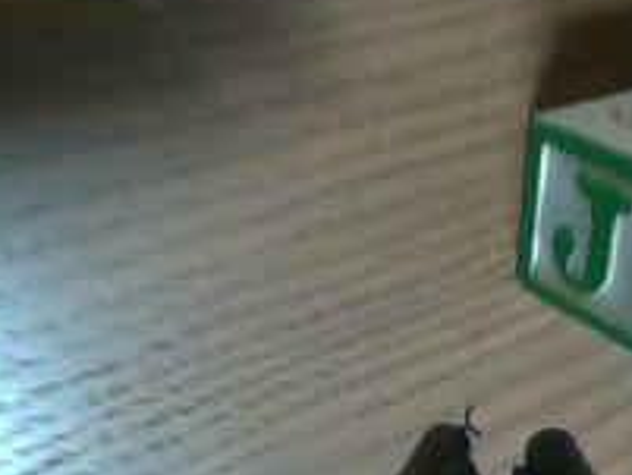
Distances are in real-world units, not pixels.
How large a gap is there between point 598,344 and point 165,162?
0.097m

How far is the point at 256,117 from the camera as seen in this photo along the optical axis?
12.7cm

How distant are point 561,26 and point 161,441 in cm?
8.1

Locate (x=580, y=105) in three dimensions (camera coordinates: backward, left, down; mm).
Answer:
(-155, -41, -21)

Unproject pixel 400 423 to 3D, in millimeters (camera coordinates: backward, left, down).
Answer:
(-162, -14, 28)

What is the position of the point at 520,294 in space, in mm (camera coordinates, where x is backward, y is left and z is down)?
(-167, -34, 9)

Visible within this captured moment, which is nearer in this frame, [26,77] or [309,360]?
[26,77]

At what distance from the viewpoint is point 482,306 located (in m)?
0.163

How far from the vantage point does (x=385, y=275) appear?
0.149m

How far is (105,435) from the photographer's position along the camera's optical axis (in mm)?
133

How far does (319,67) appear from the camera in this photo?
12.9 centimetres

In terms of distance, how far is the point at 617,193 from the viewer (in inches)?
5.54

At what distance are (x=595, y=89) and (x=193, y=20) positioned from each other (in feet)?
0.237

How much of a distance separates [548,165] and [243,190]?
0.160 ft

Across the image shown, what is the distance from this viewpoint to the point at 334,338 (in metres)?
0.148

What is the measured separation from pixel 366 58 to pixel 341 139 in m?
0.011

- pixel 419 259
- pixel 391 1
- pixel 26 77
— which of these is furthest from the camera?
pixel 419 259

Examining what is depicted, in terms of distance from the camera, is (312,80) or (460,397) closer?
(312,80)

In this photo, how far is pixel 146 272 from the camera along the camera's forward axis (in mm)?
127

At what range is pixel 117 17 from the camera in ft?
0.369

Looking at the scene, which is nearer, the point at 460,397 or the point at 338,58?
the point at 338,58

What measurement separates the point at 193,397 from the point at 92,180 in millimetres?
34

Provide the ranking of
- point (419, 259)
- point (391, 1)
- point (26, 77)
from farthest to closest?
point (419, 259) > point (391, 1) > point (26, 77)
